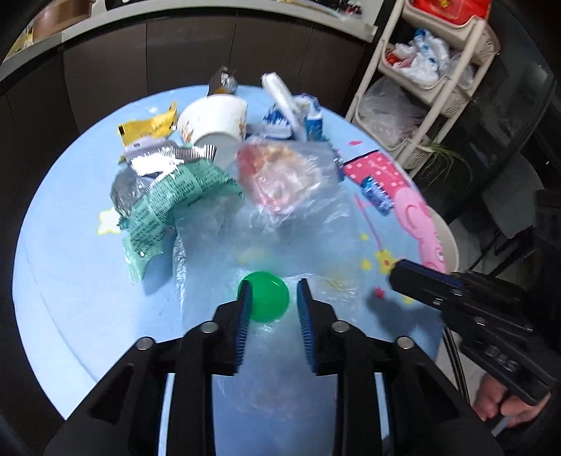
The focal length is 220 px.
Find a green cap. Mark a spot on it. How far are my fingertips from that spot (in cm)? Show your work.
Where the fingertips would meet: pixel (274, 291), depth ≈ 13.1 cm
Green cap: pixel (269, 292), depth ≈ 14.0 cm
Ahead = object depth − fingertip depth = 14.0 − 13.1 = 0.9 cm
Right of the fingertips ≈ -0.3 cm
Down from the fingertips ≈ 0.3 cm
Distance = √(ahead² + right² + down²) = √(0.9² + (-0.3)² + 0.3²) = 1.0 cm
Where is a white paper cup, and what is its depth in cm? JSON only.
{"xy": [215, 119], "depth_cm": 17.9}
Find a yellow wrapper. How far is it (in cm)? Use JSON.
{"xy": [160, 125], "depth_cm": 22.6}
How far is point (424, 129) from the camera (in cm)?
51.6
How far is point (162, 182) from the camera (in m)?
0.106
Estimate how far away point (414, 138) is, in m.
0.560
